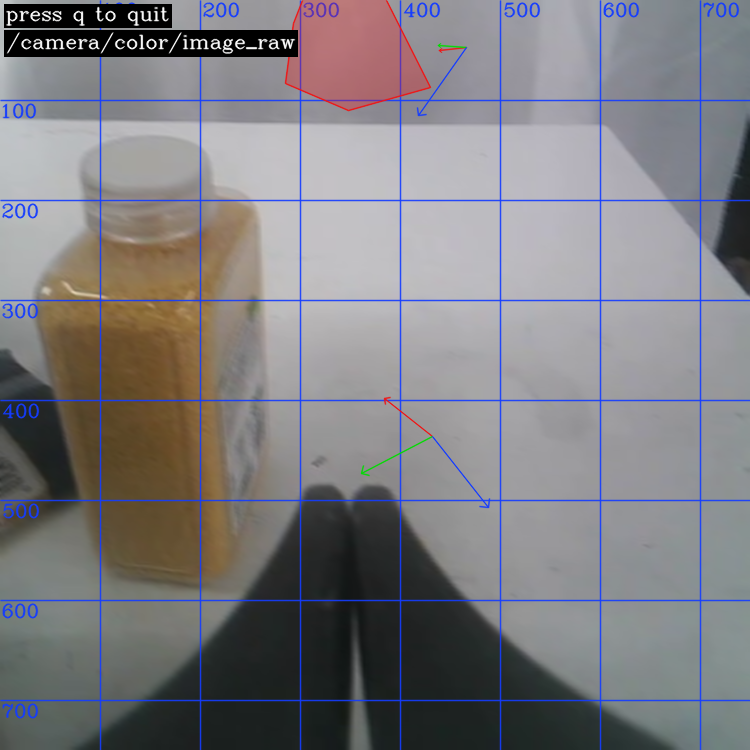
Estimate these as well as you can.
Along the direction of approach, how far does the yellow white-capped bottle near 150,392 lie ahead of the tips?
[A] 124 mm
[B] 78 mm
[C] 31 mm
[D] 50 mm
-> A
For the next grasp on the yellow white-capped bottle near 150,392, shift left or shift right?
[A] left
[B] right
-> A
